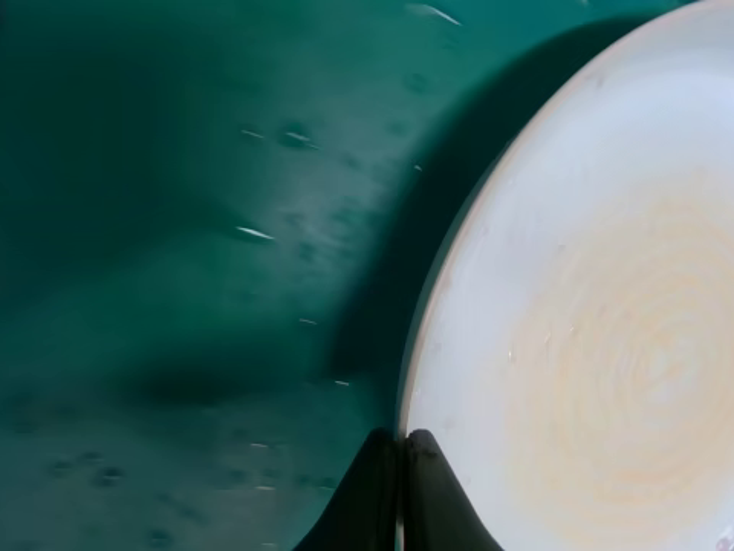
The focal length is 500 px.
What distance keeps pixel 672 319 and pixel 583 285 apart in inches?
1.35

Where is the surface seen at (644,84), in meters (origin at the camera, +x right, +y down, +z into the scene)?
(0.068, -0.047, 0.117)

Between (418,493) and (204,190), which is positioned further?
(204,190)

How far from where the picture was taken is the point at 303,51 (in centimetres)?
9.8

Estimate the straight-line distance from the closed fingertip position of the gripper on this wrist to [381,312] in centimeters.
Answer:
3.2

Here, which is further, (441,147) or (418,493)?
(441,147)

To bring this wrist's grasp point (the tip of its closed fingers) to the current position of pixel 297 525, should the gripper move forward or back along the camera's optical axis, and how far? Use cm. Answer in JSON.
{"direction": "forward", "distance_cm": 2.1}

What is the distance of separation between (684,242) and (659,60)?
0.160ft

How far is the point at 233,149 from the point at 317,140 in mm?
17

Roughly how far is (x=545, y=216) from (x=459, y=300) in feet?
0.10

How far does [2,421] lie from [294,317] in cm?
5.7

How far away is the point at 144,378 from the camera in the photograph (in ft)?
0.33

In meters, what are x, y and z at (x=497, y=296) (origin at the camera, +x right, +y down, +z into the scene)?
(0.031, 0.005, 0.116)

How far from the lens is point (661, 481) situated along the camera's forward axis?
0.15 metres

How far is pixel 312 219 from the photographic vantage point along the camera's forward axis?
0.10 metres

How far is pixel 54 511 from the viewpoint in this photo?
4.00 inches

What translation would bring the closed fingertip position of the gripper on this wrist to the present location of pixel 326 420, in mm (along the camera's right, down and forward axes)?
(-14, -1, 19)

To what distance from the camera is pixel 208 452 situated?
0.354 feet

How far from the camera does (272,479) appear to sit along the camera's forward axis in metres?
0.11

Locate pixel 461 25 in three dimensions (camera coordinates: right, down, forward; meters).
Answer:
(0.020, -0.054, 0.105)

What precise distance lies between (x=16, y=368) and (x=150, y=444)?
1.12 inches

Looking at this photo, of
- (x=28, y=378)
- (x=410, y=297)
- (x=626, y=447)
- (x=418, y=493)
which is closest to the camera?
(x=418, y=493)

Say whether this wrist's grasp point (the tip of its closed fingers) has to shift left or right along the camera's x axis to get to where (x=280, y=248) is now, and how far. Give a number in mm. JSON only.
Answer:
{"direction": "left", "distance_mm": 23}

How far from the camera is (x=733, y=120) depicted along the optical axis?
127 millimetres

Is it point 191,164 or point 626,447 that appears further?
point 626,447

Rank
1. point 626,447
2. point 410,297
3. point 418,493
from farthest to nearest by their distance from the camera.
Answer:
point 626,447
point 410,297
point 418,493

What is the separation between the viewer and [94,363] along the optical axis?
0.323 ft
